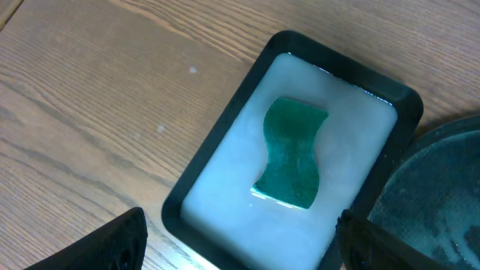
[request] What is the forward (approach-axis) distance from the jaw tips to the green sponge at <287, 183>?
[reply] ~14 cm
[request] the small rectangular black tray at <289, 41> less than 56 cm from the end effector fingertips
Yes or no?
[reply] Yes
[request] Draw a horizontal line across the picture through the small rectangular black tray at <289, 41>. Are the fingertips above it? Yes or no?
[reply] No
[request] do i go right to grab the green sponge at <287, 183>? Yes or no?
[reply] Yes
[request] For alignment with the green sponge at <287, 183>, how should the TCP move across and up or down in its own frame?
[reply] Right 5 cm, down 9 cm
